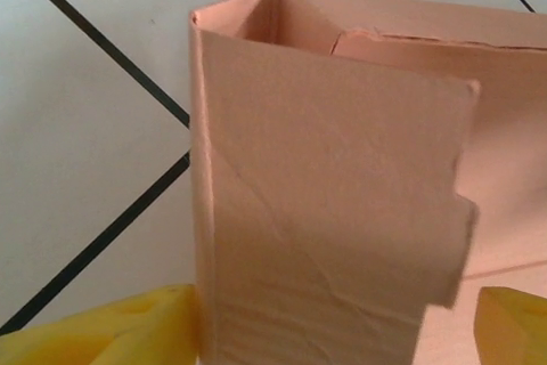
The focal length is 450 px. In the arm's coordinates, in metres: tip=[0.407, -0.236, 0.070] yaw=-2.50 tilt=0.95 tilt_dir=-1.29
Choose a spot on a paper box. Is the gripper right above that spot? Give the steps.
Paper box: at (360, 119)
Spot straight below the gripper: (338, 308)
Offset right in the image ≈ -0.017 m (measured in the arm's xy plane; from this camera angle, the point appears right of the landing spot)
Offset up in the image ≈ 0.023 m
Image right, in the arm's axes = (cos(yaw), sin(yaw)) = (cos(-2.50), sin(-2.50)) = (-0.801, -0.598)
Image up, in the arm's axes = (-sin(yaw), cos(yaw)) = (0.598, -0.801)
Move = offset right × image right + offset up × image up = -0.017 × (-0.801, -0.598) + 0.023 × (0.598, -0.801) = (0.027, -0.008) m
New position = tip + move = (0.407, -0.236) + (0.027, -0.008) = (0.434, -0.244) m
Length of the move = √(0.027² + (-0.008)²) = 0.028 m
Lined up (within 0.02 m)? 0.028 ≥ 0.02, so no
